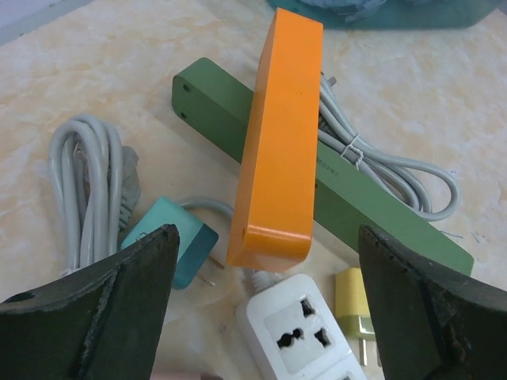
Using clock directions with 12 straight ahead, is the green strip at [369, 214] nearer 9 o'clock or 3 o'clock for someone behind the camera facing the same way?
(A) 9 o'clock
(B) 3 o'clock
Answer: B
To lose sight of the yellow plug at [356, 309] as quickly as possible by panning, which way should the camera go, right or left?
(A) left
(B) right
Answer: A
